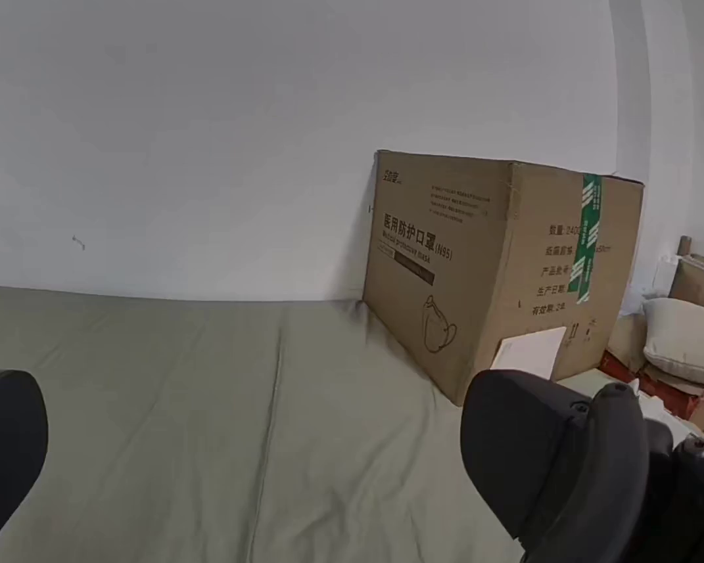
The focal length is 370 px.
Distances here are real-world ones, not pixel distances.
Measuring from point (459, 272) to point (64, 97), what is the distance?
1.142 meters

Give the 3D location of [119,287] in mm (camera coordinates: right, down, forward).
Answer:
(-699, 44, 995)

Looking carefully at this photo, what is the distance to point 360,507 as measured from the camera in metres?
0.498

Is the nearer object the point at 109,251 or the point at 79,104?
the point at 79,104

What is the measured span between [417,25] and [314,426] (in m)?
1.178

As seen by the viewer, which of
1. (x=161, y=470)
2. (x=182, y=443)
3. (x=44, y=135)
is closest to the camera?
(x=161, y=470)

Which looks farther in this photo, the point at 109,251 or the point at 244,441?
the point at 109,251

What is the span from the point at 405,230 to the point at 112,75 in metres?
0.940

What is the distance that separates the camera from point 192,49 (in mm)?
830

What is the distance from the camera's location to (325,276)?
3.997ft

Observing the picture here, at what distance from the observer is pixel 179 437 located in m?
0.551

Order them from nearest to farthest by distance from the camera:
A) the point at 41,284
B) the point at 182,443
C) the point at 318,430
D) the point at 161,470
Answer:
the point at 161,470, the point at 182,443, the point at 318,430, the point at 41,284

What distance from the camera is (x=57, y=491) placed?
1.193 ft

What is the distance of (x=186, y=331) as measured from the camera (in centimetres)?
89.0

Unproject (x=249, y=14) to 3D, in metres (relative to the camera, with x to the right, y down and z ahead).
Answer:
(-0.259, -0.760, 0.847)

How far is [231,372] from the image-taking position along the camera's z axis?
76.8cm

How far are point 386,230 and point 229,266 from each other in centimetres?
48.8

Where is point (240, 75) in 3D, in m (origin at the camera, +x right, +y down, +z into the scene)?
(-0.298, -0.581, 0.906)

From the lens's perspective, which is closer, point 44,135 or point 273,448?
point 273,448

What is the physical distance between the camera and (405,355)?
3.156 ft

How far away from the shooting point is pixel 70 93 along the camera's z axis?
0.742 meters

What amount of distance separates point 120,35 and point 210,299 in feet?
2.809

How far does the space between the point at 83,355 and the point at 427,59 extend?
4.299ft
